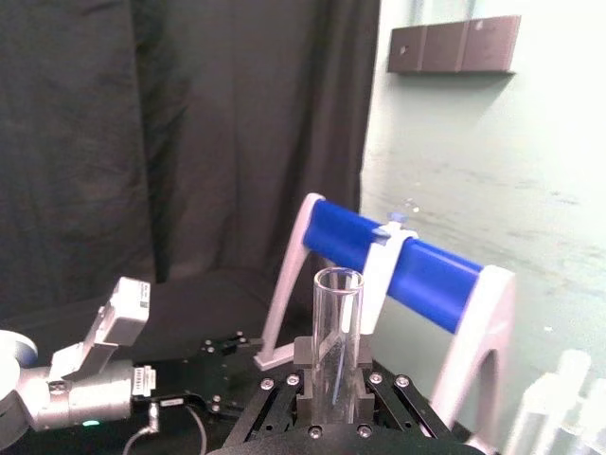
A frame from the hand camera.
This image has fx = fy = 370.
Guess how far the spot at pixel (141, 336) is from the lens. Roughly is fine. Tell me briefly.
0.64 m from the camera.
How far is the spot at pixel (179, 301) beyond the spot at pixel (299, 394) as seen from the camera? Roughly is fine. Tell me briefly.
Around 0.61 m deeper.
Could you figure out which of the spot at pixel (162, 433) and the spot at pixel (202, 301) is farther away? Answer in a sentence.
That would be the spot at pixel (202, 301).
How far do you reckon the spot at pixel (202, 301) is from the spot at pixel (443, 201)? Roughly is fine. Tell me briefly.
Around 0.55 m, point to point.
